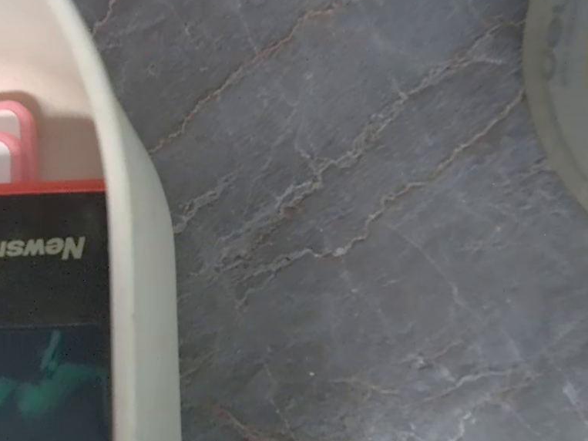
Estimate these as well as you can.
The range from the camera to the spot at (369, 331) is 13.4 centimeters.
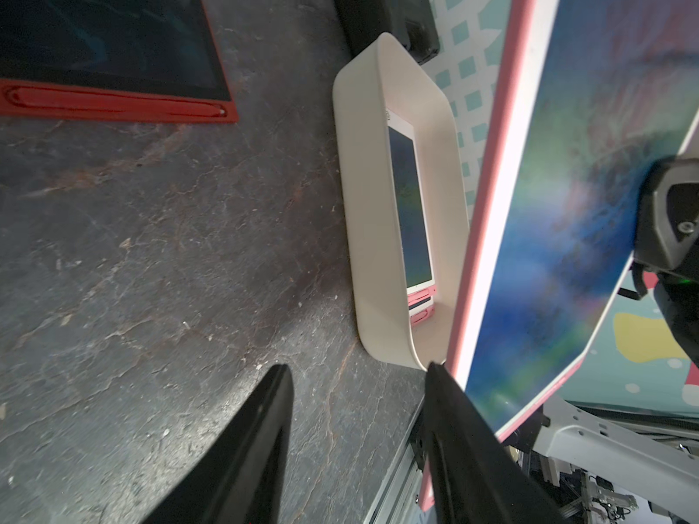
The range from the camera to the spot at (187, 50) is 23.6 centimeters.
